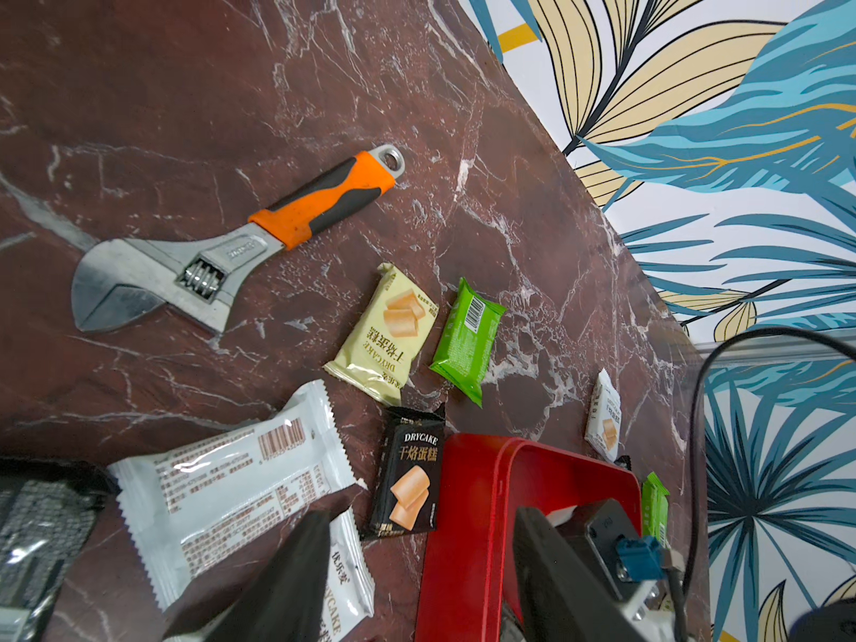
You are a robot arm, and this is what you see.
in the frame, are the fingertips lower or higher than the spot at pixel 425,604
Higher.
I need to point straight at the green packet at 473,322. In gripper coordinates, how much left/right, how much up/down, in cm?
right 4.1, then down 3.8
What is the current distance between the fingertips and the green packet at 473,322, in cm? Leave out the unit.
19.1
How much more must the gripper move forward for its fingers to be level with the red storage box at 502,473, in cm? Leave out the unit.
8.8
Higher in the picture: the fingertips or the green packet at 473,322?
The green packet at 473,322.
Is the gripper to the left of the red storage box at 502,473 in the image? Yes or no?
Yes.
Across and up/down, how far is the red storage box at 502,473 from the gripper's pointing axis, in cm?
right 4.8, then down 8.3
